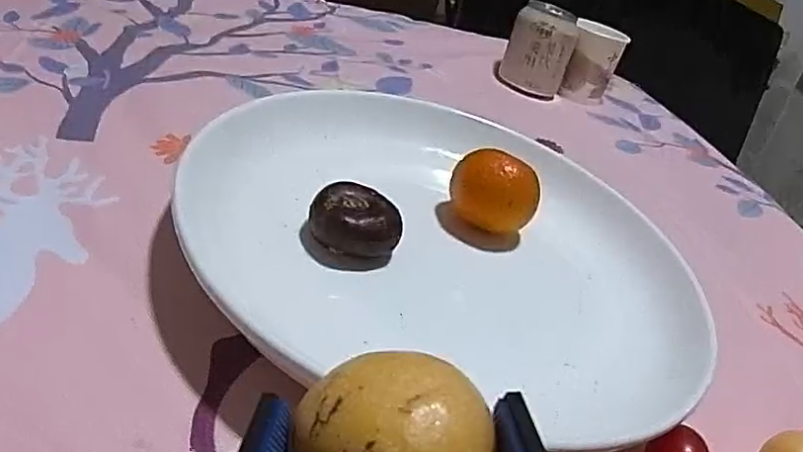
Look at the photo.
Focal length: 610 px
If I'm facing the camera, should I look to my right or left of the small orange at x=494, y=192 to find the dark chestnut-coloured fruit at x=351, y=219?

right

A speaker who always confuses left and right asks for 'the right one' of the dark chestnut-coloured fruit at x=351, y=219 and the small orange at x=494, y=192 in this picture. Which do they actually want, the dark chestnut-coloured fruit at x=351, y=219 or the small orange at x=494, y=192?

the dark chestnut-coloured fruit

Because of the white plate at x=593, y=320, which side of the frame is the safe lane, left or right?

left

